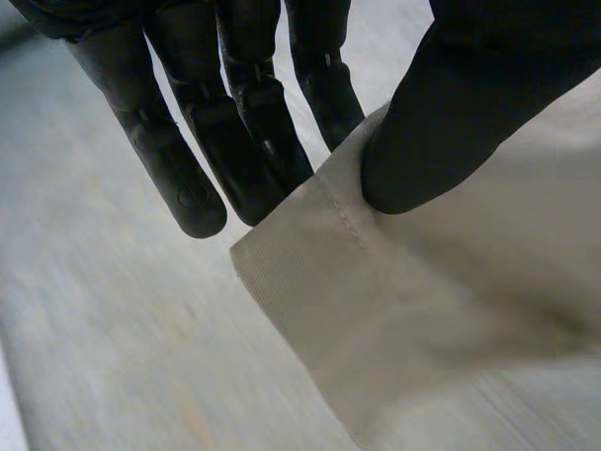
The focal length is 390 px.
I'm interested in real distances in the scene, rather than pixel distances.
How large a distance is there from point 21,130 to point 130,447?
0.735 metres

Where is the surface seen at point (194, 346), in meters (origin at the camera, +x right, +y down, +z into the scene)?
(-0.165, 0.188, 0.600)

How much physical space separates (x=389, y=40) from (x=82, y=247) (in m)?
0.803

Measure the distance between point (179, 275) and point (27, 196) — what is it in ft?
1.277

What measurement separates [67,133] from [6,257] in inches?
11.59

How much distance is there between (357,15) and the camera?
0.986 meters

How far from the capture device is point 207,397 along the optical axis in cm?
56.2

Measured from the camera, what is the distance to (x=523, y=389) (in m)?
0.504

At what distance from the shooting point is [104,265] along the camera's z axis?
0.683 meters

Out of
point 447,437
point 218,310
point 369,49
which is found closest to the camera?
point 447,437

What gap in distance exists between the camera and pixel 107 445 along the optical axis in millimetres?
545

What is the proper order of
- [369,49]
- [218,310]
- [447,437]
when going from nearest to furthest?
[447,437] → [218,310] → [369,49]

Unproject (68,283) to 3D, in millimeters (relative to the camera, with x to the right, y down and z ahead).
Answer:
(-406, 101, 676)

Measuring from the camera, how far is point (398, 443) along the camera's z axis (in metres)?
0.497

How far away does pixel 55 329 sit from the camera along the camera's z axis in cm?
63.9

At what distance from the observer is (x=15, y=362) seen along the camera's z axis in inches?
24.48

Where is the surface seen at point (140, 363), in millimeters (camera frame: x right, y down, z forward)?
(-247, 214, 596)

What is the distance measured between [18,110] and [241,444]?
2.946 feet

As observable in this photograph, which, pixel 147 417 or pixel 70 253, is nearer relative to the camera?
pixel 147 417

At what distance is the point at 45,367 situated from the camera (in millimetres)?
611

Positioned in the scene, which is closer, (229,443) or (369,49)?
(229,443)

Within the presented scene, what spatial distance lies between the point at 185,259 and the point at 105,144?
13.50 inches

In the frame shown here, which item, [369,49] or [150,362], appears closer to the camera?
[150,362]
